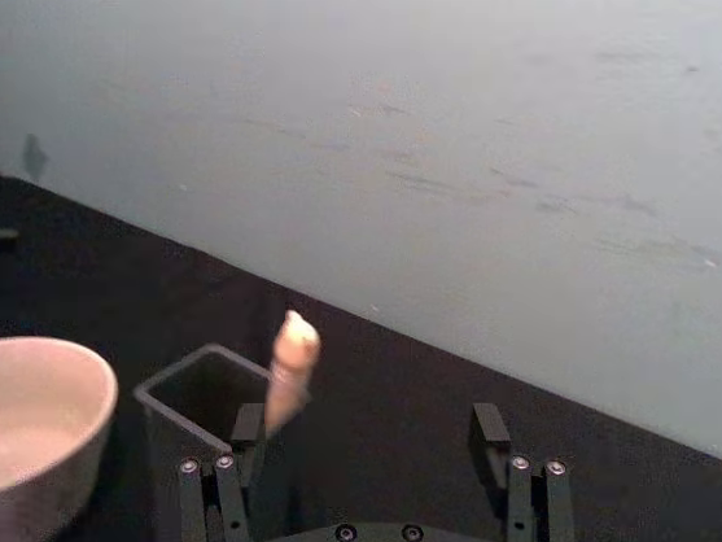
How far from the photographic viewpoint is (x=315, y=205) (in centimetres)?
54.2

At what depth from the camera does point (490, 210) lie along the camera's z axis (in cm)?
45.2

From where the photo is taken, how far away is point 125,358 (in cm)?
43.4

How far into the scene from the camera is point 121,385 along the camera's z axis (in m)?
0.402

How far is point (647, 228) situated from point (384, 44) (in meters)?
0.267

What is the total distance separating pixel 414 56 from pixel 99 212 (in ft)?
1.710

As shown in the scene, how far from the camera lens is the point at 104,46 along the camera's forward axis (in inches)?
24.43

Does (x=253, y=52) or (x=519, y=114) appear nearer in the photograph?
(x=519, y=114)

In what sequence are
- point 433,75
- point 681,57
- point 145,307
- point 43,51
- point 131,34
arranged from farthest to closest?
point 43,51, point 131,34, point 145,307, point 433,75, point 681,57

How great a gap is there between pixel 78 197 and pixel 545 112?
66.9cm

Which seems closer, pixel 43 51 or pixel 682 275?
pixel 682 275

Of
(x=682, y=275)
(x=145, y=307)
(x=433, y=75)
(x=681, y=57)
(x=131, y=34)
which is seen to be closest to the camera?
(x=681, y=57)

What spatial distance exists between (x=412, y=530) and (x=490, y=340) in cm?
40.7

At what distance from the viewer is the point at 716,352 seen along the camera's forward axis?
0.403 meters

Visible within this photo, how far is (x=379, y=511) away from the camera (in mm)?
337

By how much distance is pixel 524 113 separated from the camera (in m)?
0.413

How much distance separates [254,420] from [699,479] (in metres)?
0.394

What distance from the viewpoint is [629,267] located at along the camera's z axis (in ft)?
1.355

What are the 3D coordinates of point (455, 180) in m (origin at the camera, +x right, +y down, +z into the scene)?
(0.085, -0.081, 0.459)

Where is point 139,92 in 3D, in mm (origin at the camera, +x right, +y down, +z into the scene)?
(-275, -221, 616)

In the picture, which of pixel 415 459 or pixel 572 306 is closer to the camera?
pixel 415 459

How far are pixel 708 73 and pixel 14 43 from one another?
84.1 centimetres

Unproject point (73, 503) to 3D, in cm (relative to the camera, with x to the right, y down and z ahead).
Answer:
(-16.1, 13.1, 28.2)
